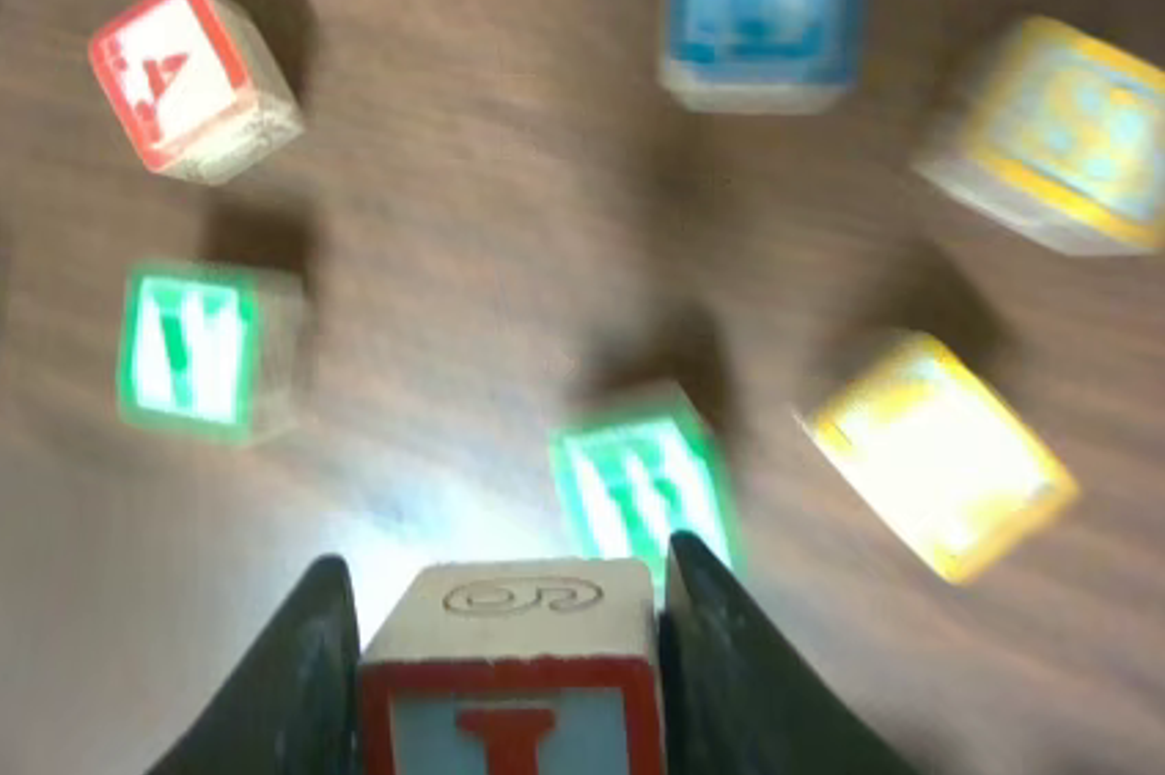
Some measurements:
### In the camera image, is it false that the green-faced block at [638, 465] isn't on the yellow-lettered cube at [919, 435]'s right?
no

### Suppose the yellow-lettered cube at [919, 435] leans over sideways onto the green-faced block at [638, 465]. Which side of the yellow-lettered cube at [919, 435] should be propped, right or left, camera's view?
left

